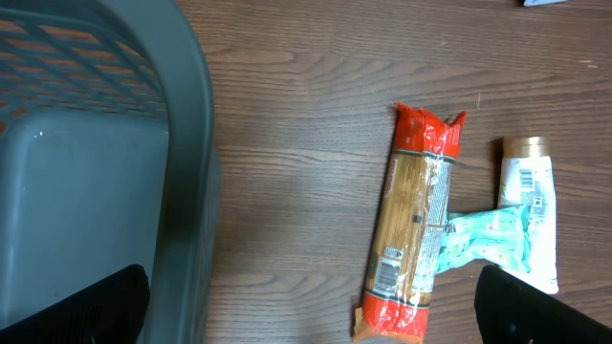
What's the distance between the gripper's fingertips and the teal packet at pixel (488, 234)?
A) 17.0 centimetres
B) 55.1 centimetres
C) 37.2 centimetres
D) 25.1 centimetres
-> C)
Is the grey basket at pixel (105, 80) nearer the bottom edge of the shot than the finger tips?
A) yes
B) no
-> B)
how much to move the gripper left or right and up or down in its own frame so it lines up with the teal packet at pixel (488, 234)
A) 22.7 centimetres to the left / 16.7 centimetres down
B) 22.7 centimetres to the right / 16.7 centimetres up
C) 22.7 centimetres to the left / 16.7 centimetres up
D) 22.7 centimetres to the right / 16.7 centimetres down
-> D)
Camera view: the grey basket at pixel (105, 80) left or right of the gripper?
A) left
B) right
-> A)
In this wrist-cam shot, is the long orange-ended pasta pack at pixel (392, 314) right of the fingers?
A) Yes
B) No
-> A)
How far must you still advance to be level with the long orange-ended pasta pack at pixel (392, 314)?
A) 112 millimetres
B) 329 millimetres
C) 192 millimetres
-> C)
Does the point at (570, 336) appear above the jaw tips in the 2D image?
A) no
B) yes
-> A)
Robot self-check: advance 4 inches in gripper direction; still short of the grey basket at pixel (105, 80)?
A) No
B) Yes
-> B)
